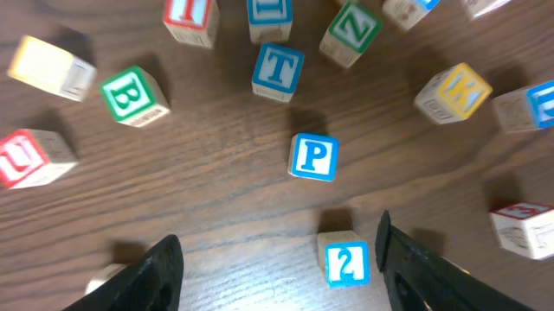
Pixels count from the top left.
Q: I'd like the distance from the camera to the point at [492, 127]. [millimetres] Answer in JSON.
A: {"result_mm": 229}
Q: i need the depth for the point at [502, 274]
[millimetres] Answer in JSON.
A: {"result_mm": 227}
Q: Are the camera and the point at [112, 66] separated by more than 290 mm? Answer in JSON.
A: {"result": false}
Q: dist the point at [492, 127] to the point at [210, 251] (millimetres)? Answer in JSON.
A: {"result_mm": 249}
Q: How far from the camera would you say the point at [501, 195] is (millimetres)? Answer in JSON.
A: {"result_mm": 228}
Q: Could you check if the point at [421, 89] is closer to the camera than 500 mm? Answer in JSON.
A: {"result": true}
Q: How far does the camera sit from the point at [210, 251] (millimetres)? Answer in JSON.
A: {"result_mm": 217}
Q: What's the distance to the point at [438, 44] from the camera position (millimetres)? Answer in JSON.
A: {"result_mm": 228}
